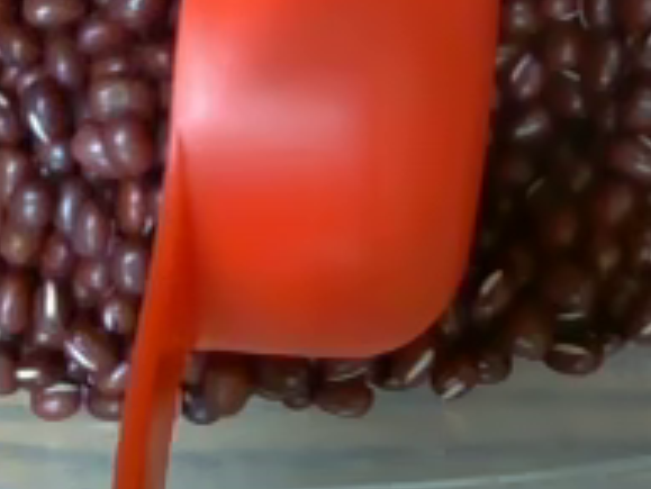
Could you check which is nearer to the camera, the spot at pixel (x=79, y=177) or the orange scoop at pixel (x=335, y=85)?
That's the orange scoop at pixel (x=335, y=85).

More than 40 cm between the camera and the spot at pixel (x=55, y=386)? Reply YES or NO.
NO

What depth does the camera see the spot at pixel (x=591, y=470) at?
I'd say 19.5 cm.

Depth ordering question: the spot at pixel (x=419, y=193) in front of the spot at pixel (x=69, y=227) relative to the camera? Reply YES or NO.
YES

What is the distance between the orange scoop at pixel (x=335, y=85) and the spot at pixel (x=55, y=386), measured point to point?
Just about 7.5 cm.

If I drew a straight line from the spot at pixel (x=419, y=193) to the spot at pixel (x=18, y=143), how long would it be?
Straight line: 6.5 cm.

Would you say the spot at pixel (x=18, y=143) lies more than 6 cm from where the camera is? Reply YES or NO.
YES

